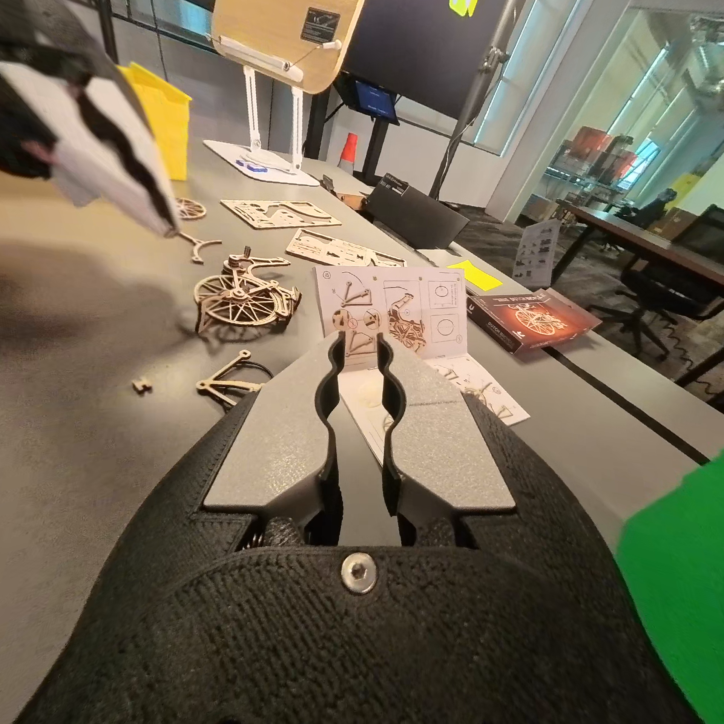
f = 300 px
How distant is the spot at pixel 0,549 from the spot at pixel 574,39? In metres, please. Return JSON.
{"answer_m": 6.081}
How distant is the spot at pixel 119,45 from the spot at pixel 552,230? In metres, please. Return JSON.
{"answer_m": 3.005}
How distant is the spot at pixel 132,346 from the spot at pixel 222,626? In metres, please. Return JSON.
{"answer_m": 0.217}
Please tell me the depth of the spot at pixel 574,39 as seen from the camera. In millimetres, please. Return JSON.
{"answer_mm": 3734}
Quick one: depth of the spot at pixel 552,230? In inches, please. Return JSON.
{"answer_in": 79.9}
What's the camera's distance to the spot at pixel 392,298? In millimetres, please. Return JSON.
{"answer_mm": 270}
